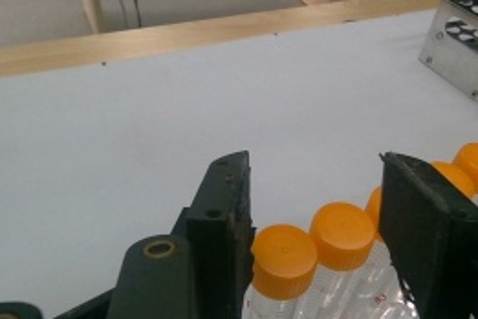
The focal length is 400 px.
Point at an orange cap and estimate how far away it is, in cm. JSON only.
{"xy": [282, 244], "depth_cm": 12.3}
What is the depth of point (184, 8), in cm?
206.7
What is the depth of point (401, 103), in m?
0.404
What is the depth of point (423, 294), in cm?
8.4
